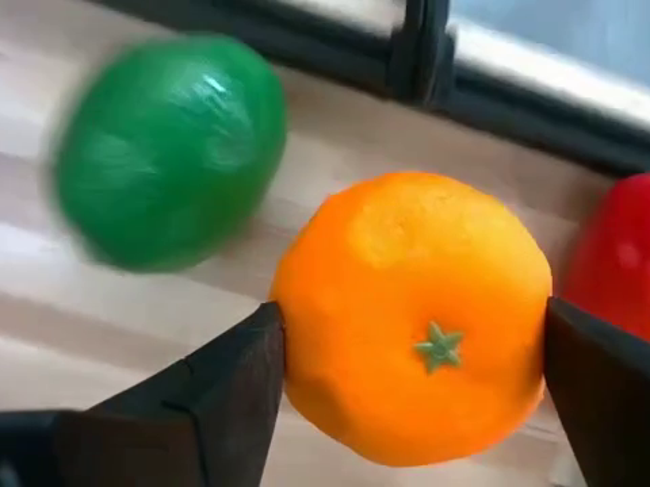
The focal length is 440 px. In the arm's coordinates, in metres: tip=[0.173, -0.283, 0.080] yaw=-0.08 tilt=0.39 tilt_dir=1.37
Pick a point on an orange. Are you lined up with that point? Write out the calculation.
Orange: pixel (412, 318)
Where the gripper would land: (414, 317)
Gap right in the picture ≈ -0.003 m
Gap up in the picture ≈ 0.002 m
Picture right, in the arm's axes = (cos(yaw), sin(yaw)) = (cos(-0.08), sin(-0.08)) = (0.997, -0.080)
Picture up, in the arm's axes = (-sin(yaw), cos(yaw)) = (0.080, 0.997)
Move = gap right * picture right + gap up * picture up = -0.003 * (0.997, -0.080) + 0.002 * (0.080, 0.997) = (-0.003, 0.002) m
New position = tip + move = (0.173, -0.283) + (-0.003, 0.002) = (0.170, -0.281) m
Distance to move = sqrt((-0.003)^2 + 0.002^2) = 0.004 m
Lined up (within 0.02 m)? 0.004 < 0.02, so yes
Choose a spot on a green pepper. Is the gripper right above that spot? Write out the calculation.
Green pepper: pixel (168, 149)
Where the gripper would land: (414, 317)
Gap right in the picture ≈ -0.071 m
Gap up in the picture ≈ 0.047 m
Picture right, in the arm's axes = (cos(yaw), sin(yaw)) = (cos(-0.08), sin(-0.08)) = (0.997, -0.080)
Picture up, in the arm's axes = (-sin(yaw), cos(yaw)) = (0.080, 0.997)
Move = gap right * picture right + gap up * picture up = -0.071 * (0.997, -0.080) + 0.047 * (0.080, 0.997) = (-0.067, 0.053) m
New position = tip + move = (0.173, -0.283) + (-0.067, 0.053) = (0.106, -0.230) m
Distance to move = sqrt((-0.067)^2 + 0.053^2) = 0.085 m
Lined up (within 0.02 m)? 0.085 >= 0.02, so no
